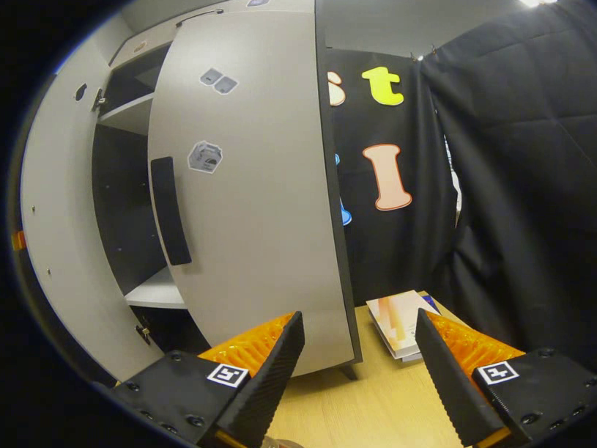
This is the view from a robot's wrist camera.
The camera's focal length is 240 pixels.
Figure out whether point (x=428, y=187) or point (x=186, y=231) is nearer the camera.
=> I'd say point (x=186, y=231).
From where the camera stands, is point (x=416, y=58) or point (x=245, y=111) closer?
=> Point (x=245, y=111).
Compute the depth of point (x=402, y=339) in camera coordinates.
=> The depth is 49.1 centimetres.
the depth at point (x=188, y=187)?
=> The depth is 29.4 centimetres.
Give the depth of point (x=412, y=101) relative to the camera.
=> 85.9 centimetres.
